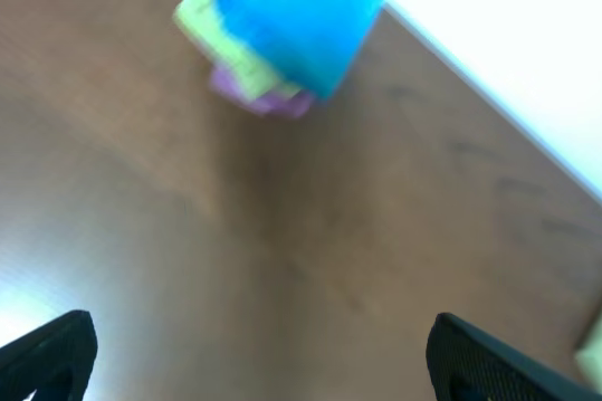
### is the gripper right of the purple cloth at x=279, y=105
No.

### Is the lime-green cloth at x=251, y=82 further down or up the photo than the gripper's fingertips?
Up.

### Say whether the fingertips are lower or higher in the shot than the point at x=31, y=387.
Higher.

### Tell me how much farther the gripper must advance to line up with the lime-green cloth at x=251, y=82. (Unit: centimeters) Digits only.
27.6

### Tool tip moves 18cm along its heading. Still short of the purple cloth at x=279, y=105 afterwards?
Yes.

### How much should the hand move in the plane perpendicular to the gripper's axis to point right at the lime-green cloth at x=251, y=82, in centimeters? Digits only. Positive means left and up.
[+0.7, +2.4]

